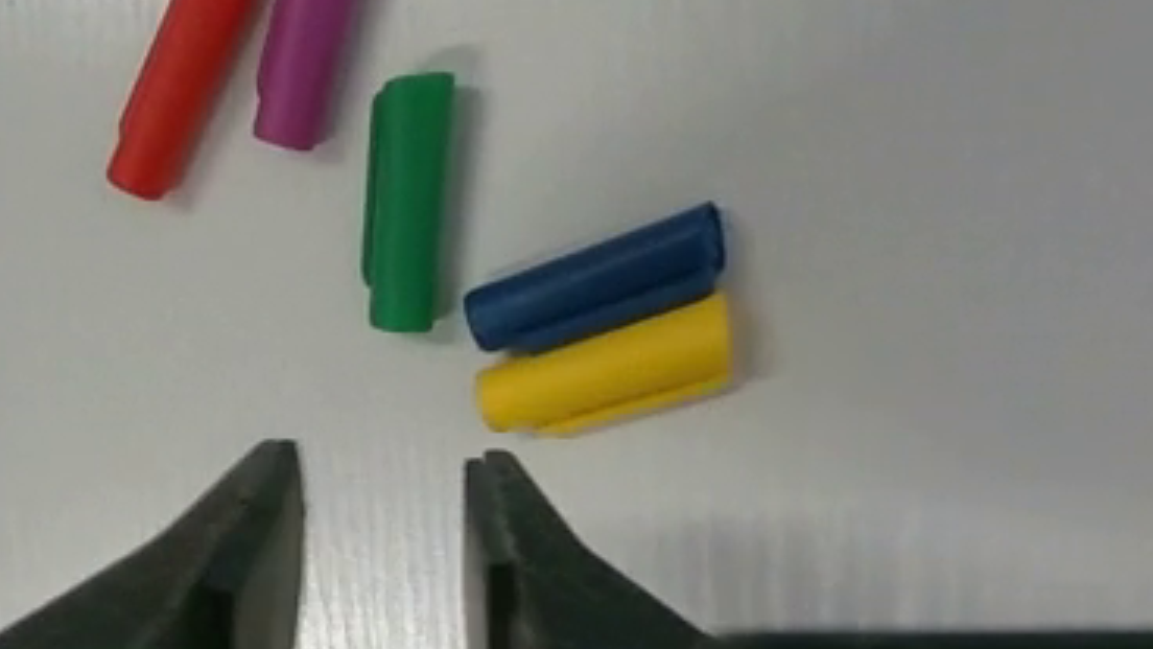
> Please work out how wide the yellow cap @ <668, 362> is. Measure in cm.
1.4 centimeters.
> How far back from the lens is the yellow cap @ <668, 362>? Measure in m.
0.187 meters.
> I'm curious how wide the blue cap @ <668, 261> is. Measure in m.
0.013 meters.
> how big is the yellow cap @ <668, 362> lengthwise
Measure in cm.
4.1 centimeters.
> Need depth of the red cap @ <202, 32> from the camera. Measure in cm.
20.5 centimeters.
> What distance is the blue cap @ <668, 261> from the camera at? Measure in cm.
18.7 centimeters.
